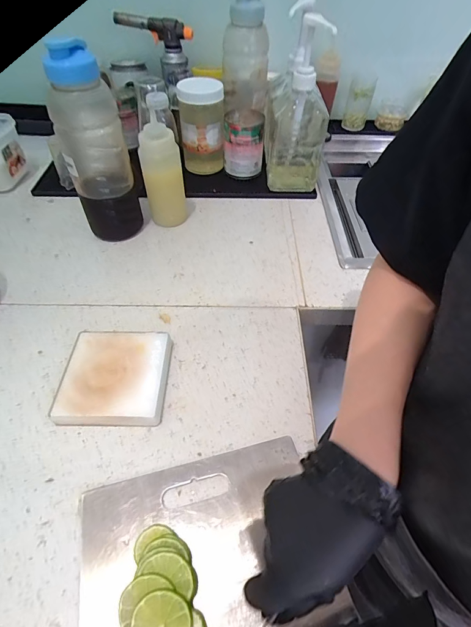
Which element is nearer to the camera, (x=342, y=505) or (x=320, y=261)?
(x=342, y=505)

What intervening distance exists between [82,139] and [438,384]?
1.682 feet

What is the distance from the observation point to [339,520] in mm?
238

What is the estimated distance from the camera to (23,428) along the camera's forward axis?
39.6 centimetres

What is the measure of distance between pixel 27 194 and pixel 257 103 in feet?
1.66

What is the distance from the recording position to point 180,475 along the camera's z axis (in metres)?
0.36

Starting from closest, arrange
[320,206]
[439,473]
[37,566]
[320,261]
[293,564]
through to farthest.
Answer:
[293,564], [439,473], [37,566], [320,261], [320,206]

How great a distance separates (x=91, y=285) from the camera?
1.769 feet

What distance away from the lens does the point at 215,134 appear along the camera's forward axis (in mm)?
680

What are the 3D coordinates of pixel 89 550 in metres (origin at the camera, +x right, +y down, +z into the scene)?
(-0.138, 0.224, 0.322)

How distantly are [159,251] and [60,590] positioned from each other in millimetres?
458

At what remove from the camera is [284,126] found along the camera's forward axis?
0.62m

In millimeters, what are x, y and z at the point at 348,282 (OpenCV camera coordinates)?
(183, -50, 551)

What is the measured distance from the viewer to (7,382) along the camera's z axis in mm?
429

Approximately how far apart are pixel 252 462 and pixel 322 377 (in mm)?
383

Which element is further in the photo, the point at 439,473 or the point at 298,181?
the point at 298,181

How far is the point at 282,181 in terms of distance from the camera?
0.69m

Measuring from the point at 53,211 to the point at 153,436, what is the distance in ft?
1.64

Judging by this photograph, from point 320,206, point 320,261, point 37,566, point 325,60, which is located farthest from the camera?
point 325,60

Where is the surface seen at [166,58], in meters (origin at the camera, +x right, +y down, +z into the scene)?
(-0.151, -0.561, 0.750)

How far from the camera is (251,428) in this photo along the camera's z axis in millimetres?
400

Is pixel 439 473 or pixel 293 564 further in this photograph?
pixel 439 473

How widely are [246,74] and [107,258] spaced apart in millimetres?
508
